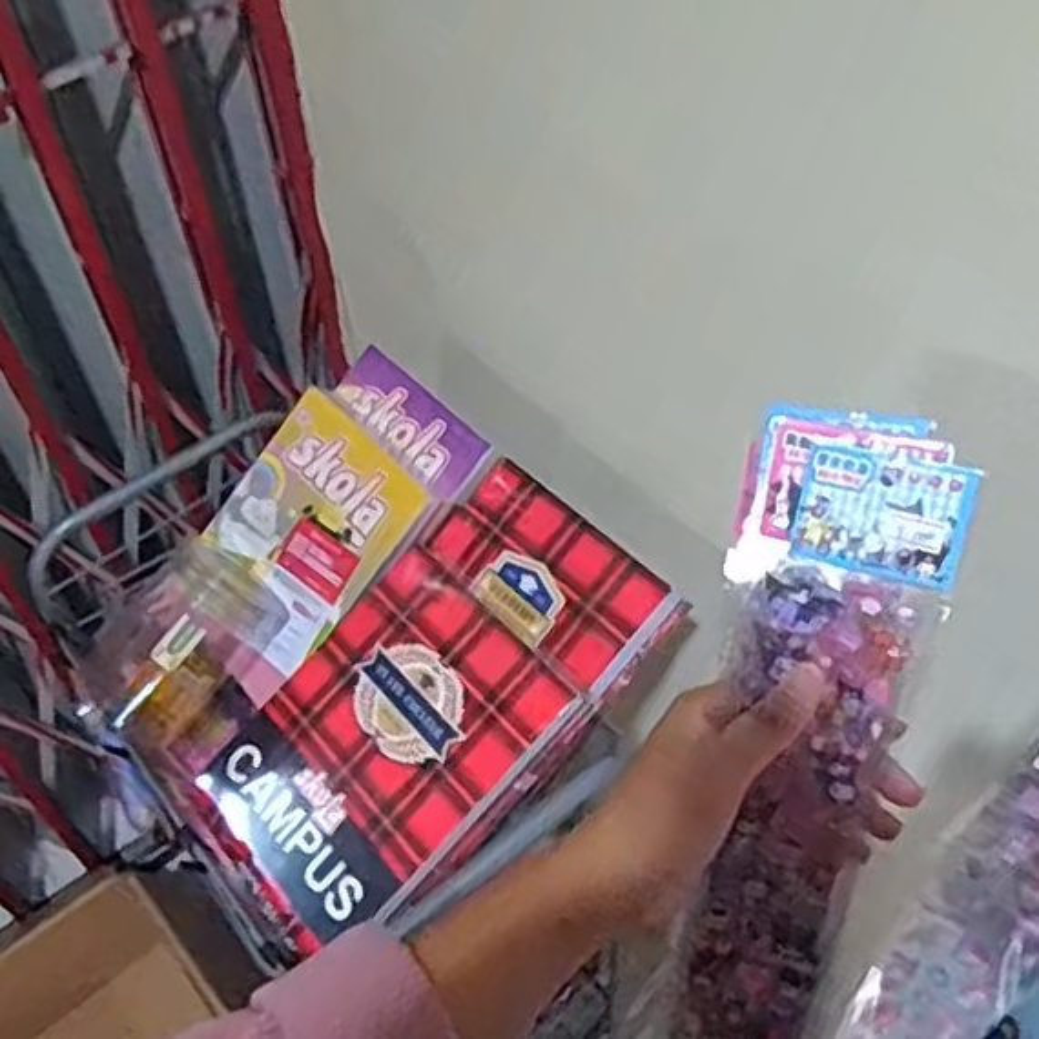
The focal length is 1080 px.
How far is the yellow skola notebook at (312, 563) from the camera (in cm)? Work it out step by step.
Opposite edges: (398, 461), (229, 673)
Real size ≈ 21.3 cm
Size in the image = sqrt((398 - 229)^2 + (673 - 461)^2) = 271 px
Depth = focal length * real size / size in the image = 1080 * 21.3 / 271 = 84.9 cm
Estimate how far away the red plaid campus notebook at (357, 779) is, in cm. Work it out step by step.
Opposite edges: (506, 633), (260, 896)
Real size ≈ 24.7 cm
Size in the image = sqrt((506 - 260)^2 + (896 - 633)^2) = 360 px
Depth = focal length * real size / size in the image = 1080 * 24.7 / 360 = 74.1 cm
